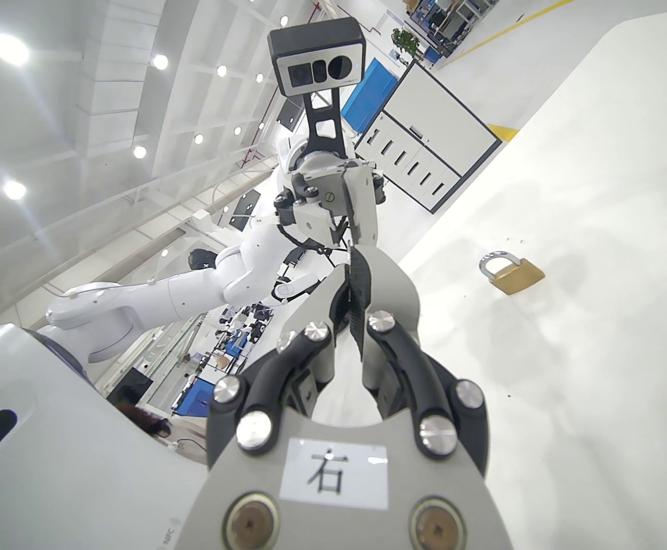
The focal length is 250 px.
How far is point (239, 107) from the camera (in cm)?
561.3
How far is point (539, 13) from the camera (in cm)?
239.8
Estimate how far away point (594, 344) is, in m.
0.185
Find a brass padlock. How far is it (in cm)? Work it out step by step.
Location: (519, 275)
Opposite edges: (498, 288), (519, 259)
Apparent size = sqrt((519 - 498)^2 + (288 - 259)^2) = 36 px
True size: about 3.9 cm
Distance from the camera = focal length * true size / apparent size = 250 * 3.9 / 36 = 27.1 cm
